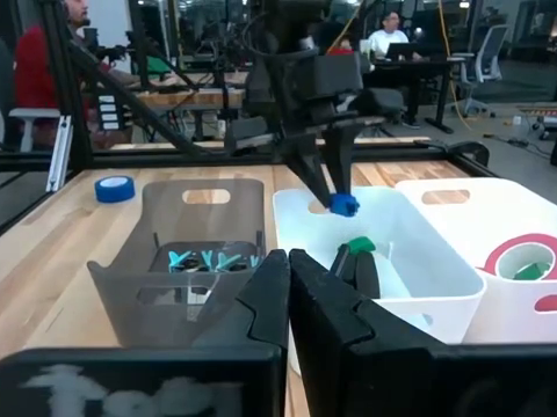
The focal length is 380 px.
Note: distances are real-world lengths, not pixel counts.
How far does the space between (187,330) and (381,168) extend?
0.539 meters

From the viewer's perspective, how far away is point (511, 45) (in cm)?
399.7

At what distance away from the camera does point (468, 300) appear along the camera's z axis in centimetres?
24.6

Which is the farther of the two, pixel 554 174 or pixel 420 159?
pixel 554 174

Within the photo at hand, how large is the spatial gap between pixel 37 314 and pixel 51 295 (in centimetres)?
2.8

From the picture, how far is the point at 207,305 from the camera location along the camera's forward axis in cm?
28.7

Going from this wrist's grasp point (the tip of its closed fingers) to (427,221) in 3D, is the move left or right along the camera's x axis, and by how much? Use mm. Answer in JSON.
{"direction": "right", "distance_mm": 129}

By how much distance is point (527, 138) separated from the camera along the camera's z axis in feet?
12.852

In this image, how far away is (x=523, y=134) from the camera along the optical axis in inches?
156.88

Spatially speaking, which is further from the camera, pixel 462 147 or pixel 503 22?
pixel 503 22

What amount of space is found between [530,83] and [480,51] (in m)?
0.792

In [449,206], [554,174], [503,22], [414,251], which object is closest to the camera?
[414,251]

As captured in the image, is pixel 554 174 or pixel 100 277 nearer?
pixel 100 277

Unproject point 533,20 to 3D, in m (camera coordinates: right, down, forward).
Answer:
(2.539, -1.883, 3.865)

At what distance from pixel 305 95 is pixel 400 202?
15.8 centimetres

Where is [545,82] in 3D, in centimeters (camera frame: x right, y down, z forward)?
(279.8, -131.9, 406.1)

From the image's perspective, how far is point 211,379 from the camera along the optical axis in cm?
3.3

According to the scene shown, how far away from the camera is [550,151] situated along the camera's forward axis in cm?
365.7

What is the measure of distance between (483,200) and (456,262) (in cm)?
19.9

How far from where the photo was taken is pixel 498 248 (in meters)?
0.337

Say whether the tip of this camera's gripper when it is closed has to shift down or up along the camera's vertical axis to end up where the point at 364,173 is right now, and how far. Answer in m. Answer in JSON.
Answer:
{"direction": "up", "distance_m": 0.085}

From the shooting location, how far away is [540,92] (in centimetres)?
409.9

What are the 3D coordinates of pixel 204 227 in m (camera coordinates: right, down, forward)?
(-0.093, 0.024, 0.468)

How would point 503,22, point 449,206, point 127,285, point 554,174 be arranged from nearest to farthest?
point 127,285 < point 449,206 < point 554,174 < point 503,22

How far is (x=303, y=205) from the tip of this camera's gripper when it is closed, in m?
0.314

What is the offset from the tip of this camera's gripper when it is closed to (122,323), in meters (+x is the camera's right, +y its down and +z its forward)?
(-0.130, 0.074, 0.185)

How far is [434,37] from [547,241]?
3.809m
